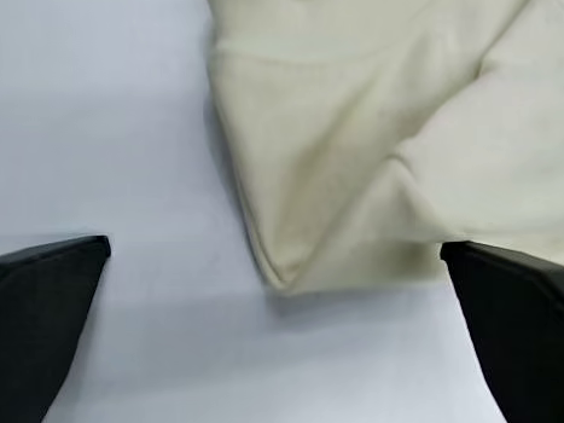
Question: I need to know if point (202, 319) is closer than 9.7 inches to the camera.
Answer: Yes

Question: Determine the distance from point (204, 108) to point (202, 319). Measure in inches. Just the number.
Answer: 2.6

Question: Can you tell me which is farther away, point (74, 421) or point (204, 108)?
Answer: point (204, 108)

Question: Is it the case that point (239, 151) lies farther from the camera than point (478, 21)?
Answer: No

